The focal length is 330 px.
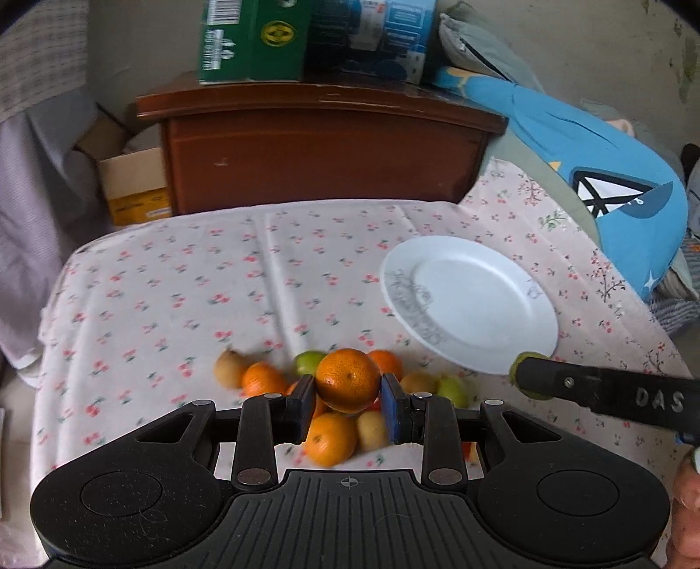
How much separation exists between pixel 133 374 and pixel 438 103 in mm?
450

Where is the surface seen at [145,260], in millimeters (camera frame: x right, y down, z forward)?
(-231, -47, 312)

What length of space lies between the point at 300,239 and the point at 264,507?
0.342 meters

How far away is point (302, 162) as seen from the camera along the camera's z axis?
0.384 meters

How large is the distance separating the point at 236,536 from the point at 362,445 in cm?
16.9

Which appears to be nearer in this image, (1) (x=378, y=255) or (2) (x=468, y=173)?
(1) (x=378, y=255)

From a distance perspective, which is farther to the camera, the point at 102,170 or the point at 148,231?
the point at 102,170

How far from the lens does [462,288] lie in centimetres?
34.7

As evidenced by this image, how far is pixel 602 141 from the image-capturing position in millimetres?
265

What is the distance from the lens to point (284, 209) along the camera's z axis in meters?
0.408

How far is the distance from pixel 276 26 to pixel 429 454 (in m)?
0.379

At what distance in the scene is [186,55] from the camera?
50.3 centimetres

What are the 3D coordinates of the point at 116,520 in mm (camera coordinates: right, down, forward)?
(-44, 41, 39)

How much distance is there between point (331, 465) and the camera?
0.191 metres

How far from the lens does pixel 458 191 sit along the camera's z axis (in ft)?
1.620

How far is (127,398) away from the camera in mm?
201

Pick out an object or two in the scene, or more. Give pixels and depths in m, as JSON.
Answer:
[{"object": "blue cushion", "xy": [613, 184], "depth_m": 0.267}, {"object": "brown wooden cabinet", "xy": [324, 145], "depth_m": 0.374}, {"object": "cardboard box", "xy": [131, 184], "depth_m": 0.417}, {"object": "empty white plate", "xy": [473, 302], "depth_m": 0.332}]

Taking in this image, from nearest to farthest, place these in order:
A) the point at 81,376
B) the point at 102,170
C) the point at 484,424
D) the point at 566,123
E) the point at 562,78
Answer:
the point at 484,424 → the point at 81,376 → the point at 566,123 → the point at 102,170 → the point at 562,78
